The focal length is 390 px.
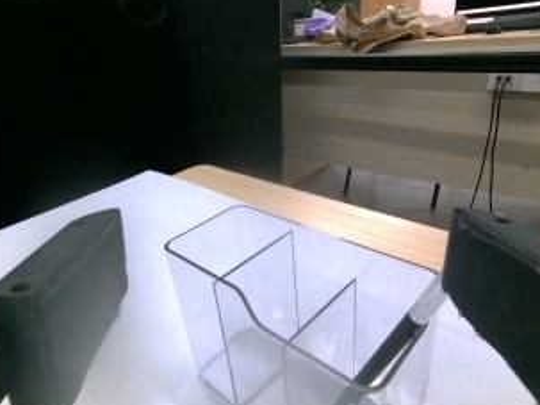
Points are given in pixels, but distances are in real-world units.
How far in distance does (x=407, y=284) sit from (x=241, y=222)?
0.323ft

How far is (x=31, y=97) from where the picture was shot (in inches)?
42.66

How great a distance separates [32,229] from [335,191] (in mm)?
1686

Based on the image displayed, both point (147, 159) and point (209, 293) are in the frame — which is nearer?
point (209, 293)

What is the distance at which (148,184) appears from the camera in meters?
0.552

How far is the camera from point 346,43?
4.653ft

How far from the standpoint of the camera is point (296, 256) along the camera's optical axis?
0.221 metres

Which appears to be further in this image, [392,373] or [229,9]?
[229,9]

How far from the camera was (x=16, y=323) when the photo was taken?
0.188 ft

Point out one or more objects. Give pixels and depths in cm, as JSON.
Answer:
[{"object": "delivered brush", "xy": [400, 338], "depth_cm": 15.6}, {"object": "holder", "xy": [291, 320], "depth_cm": 24.2}]

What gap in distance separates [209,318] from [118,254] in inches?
4.85

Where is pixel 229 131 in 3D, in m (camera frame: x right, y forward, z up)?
(-0.161, 1.500, 0.277)

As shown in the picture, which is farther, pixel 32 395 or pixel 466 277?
pixel 466 277

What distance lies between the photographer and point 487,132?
128.5 cm

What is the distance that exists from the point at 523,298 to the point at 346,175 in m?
2.122

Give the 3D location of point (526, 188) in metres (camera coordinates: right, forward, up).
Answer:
(0.829, 1.291, 0.046)

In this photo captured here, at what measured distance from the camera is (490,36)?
120.4cm

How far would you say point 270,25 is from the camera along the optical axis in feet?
4.013
